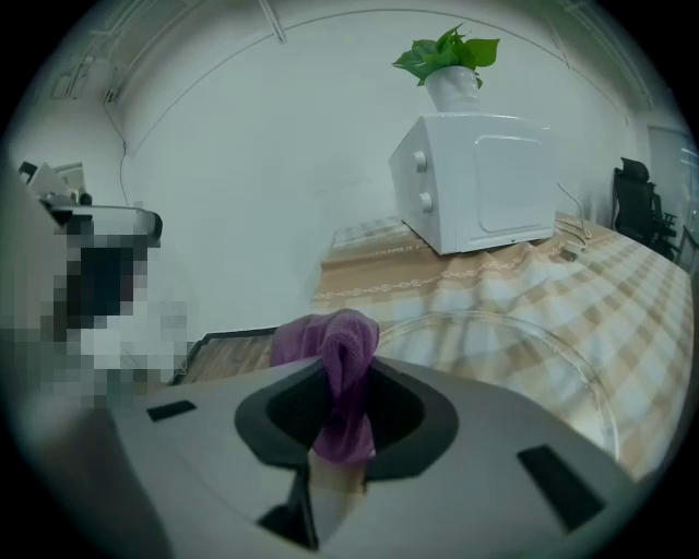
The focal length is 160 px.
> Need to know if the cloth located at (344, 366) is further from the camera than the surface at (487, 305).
no
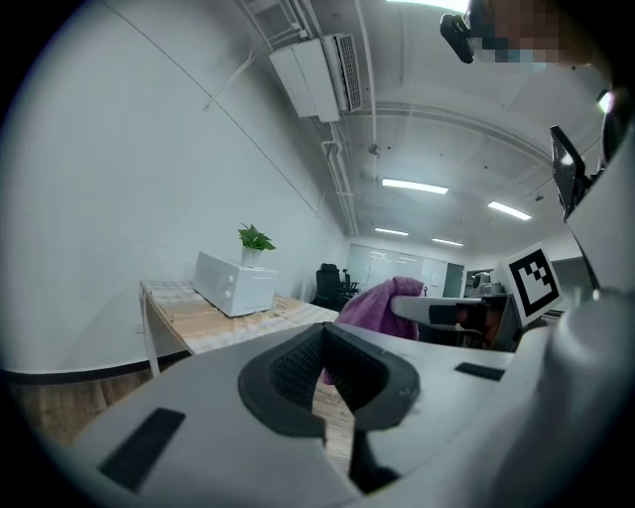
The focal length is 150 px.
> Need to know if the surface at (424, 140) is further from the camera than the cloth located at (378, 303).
yes
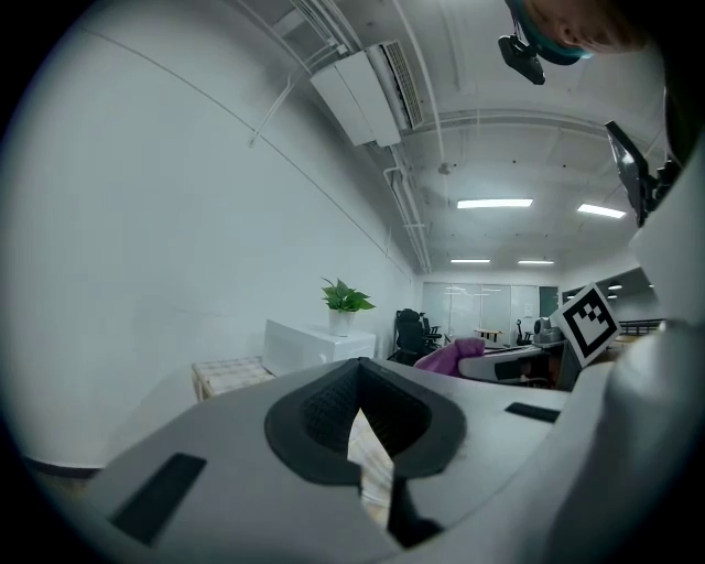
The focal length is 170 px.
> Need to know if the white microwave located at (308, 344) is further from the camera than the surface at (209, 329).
no
